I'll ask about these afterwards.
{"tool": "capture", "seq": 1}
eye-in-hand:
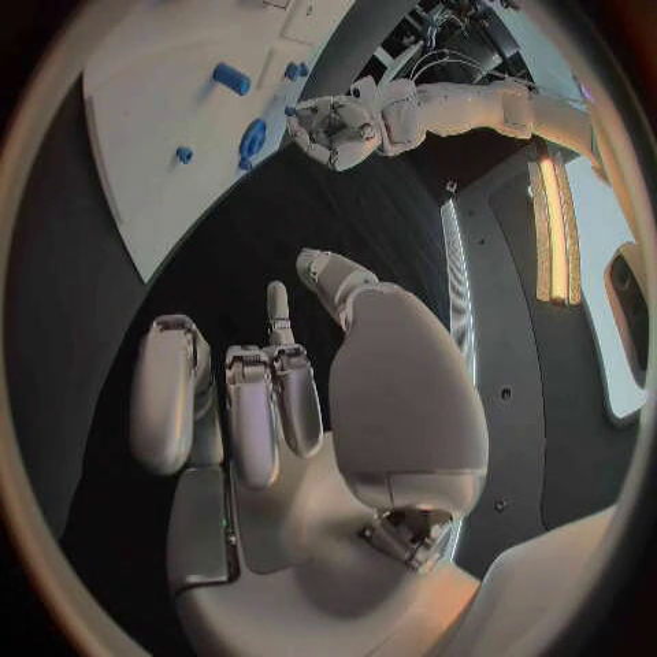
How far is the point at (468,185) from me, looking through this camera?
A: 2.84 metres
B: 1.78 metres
B: 1.78 metres
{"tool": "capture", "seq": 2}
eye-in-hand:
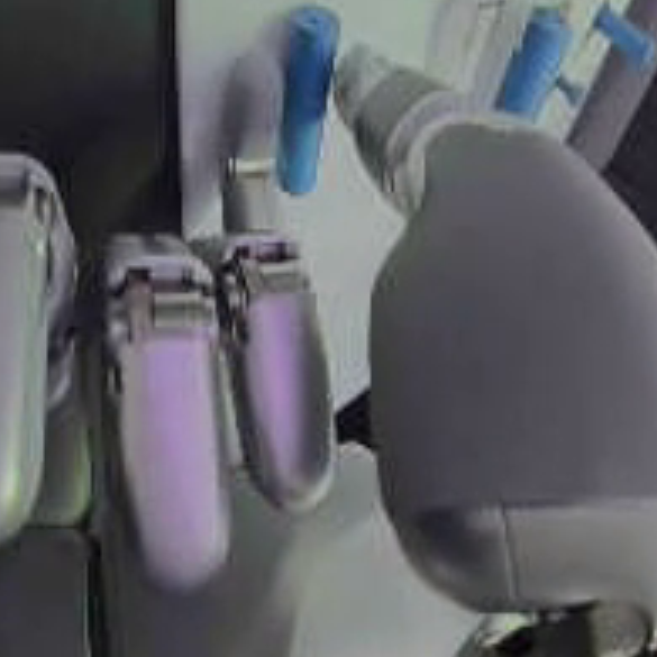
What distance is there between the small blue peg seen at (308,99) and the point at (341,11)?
0.03 metres
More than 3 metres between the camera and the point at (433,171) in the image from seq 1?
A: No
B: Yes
A: No
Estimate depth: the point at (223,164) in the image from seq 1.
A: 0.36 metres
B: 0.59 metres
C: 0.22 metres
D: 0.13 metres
C: 0.22 metres
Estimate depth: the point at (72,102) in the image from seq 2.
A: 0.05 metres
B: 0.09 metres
B: 0.09 metres
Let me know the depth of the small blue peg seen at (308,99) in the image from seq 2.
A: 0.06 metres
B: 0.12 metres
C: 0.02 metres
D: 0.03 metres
B: 0.12 metres
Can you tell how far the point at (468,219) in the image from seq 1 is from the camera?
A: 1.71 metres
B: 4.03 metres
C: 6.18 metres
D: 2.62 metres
A: 1.71 metres
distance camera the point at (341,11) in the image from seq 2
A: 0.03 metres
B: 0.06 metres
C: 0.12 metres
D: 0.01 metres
C: 0.12 metres
